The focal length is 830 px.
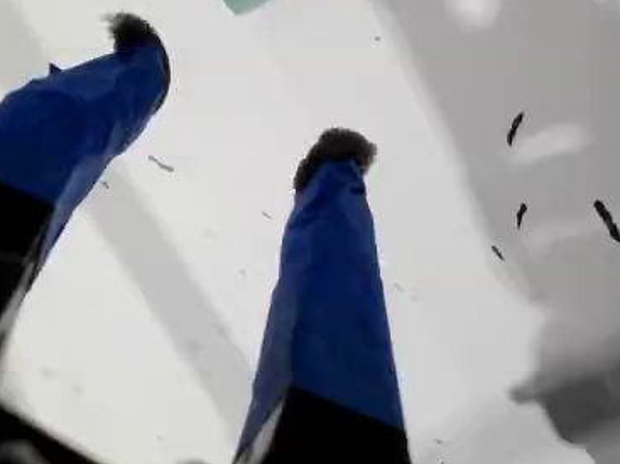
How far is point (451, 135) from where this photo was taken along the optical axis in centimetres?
25.2

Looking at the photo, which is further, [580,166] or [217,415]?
[217,415]

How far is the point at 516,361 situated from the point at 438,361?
1.13 inches

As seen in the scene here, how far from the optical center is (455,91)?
0.243 metres

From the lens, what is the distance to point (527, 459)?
1.042 feet

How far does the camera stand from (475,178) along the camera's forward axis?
25.7 centimetres

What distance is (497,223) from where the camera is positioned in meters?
0.263

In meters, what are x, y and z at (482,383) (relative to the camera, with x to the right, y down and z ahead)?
(0.063, 0.055, 0.304)

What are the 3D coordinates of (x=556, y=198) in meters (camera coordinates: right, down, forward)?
(0.074, -0.010, 0.250)

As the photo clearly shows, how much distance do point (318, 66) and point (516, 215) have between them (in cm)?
7.7

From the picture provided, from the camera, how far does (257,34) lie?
0.259 m

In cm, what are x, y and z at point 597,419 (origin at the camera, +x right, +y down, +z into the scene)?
(10.0, 6.5, 29.4)

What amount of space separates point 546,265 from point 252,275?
0.364 ft

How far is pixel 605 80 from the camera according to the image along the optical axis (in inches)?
8.88

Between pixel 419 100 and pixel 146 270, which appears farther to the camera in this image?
pixel 146 270

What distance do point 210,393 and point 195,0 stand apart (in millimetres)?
182

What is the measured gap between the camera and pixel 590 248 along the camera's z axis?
25.6cm

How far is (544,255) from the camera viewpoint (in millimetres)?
263

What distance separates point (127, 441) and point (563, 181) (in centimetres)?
26.3

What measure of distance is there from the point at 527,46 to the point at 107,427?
28.6cm
